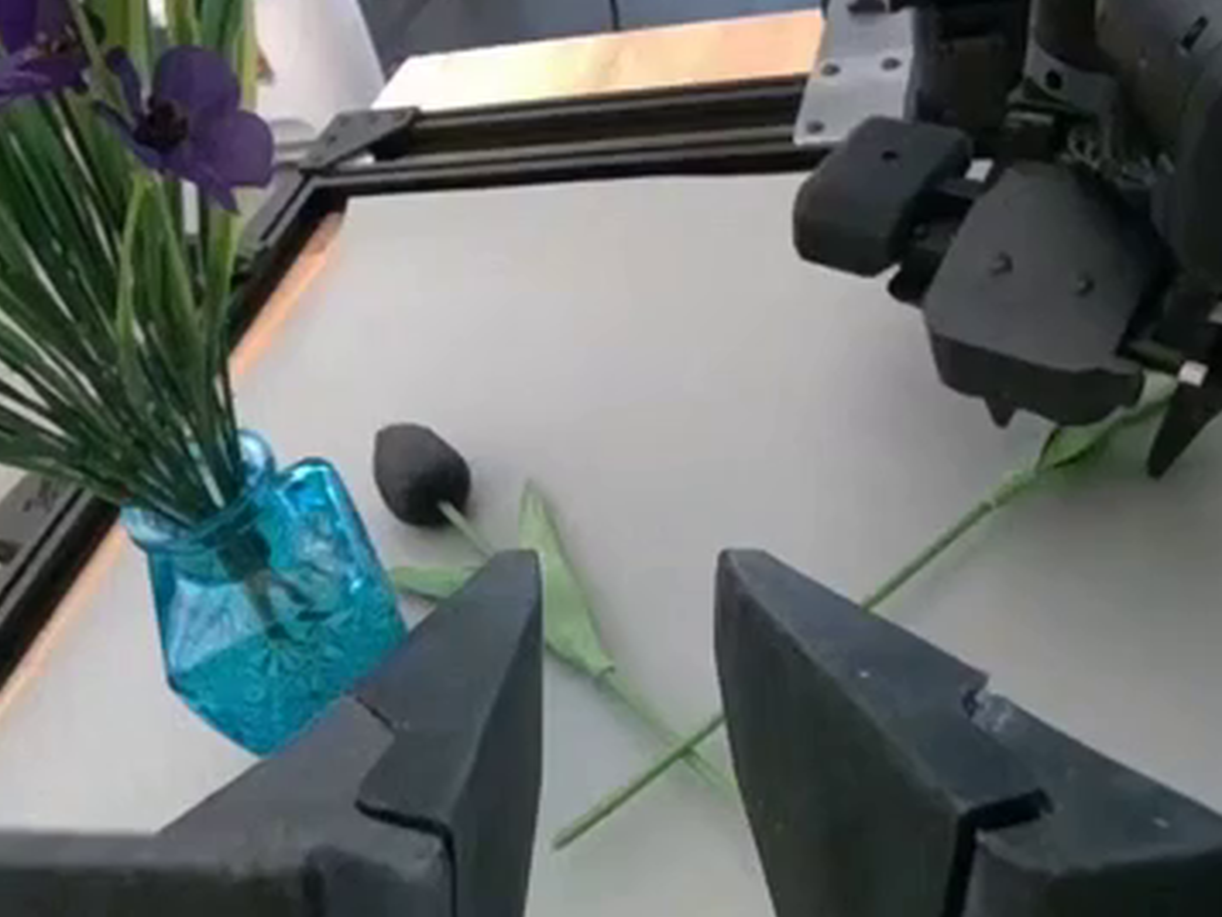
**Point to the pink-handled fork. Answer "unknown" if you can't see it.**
unknown

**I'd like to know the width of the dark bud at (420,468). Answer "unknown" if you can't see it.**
3.9 centimetres

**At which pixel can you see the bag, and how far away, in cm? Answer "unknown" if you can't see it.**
unknown

